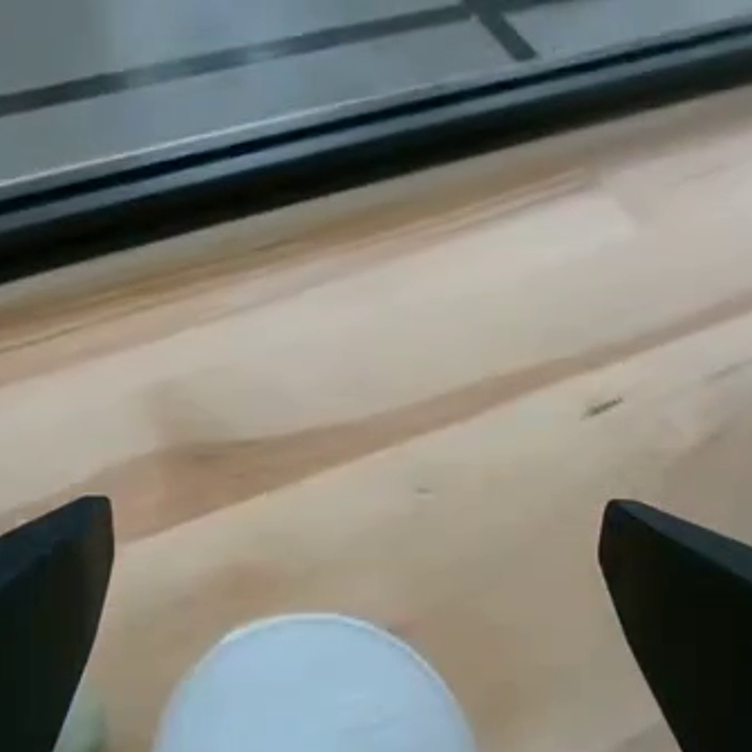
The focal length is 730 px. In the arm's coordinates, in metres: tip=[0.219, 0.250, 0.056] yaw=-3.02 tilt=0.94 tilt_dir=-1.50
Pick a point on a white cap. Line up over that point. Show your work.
White cap: pixel (312, 719)
Spot straight below the gripper: (333, 663)
Gap right in the image ≈ -0.008 m
Gap up in the image ≈ -0.026 m
Image right, in the arm's axes = (cos(yaw), sin(yaw)) = (cos(-3.02), sin(-3.02)) = (-0.993, -0.121)
Image up, in the arm's axes = (-sin(yaw), cos(yaw)) = (0.121, -0.993)
Move = gap right × image right + gap up × image up = -0.008 × (-0.993, -0.121) + (-0.026) × (0.121, -0.993) = (0.005, 0.027) m
New position = tip + move = (0.219, 0.250) + (0.005, 0.027) = (0.224, 0.277) m
Length of the move = √(0.005² + 0.027²) = 0.027 m
Lined up to begin with (within 0.02 m)? 0.027 ≥ 0.02, so no
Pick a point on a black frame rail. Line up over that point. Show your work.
Black frame rail: pixel (258, 157)
Spot straight below the gripper: (333, 663)
Gap right in the image ≈ -0.022 m
Gap up in the image ≈ 0.163 m
Image right, in the arm's axes = (cos(yaw), sin(yaw)) = (cos(-3.02), sin(-3.02)) = (-0.993, -0.121)
Image up, in the arm's axes = (-sin(yaw), cos(yaw)) = (0.121, -0.993)
Move = gap right × image right + gap up × image up = -0.022 × (-0.993, -0.121) + 0.163 × (0.121, -0.993) = (0.042, -0.159) m
New position = tip + move = (0.219, 0.250) + (0.042, -0.159) = (0.261, 0.091) m
Length of the move = √(0.042² + (-0.159)²) = 0.164 m
Lined up to begin with (within 0.02 m)? 0.164 ≥ 0.02, so no
